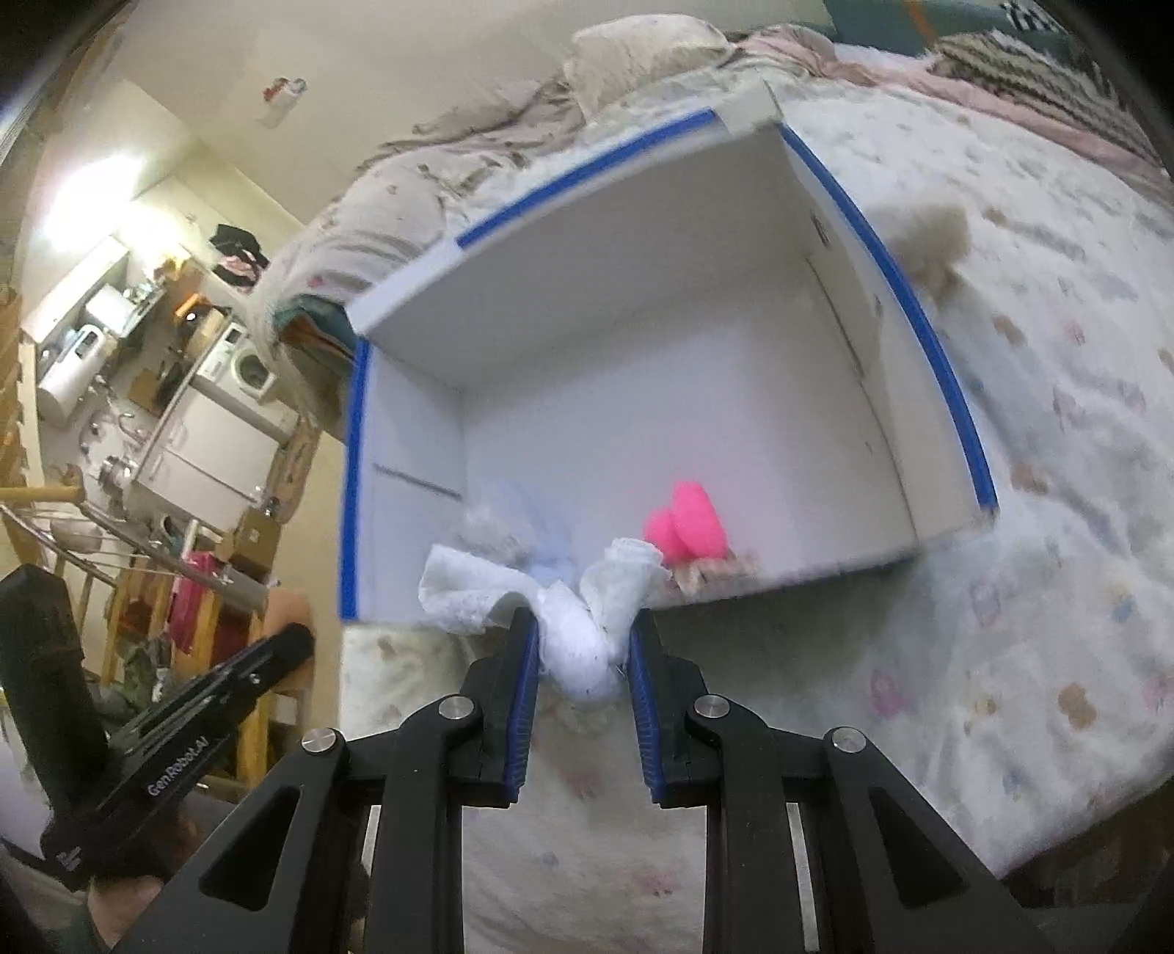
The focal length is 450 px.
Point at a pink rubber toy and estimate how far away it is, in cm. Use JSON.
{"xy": [695, 518], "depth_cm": 22.0}
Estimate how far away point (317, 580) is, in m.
1.49
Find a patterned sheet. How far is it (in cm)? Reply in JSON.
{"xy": [935, 643], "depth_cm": 17.0}
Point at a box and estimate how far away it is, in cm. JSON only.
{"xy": [687, 306], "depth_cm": 30.8}
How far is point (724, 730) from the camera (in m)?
0.07
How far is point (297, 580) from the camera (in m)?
1.59
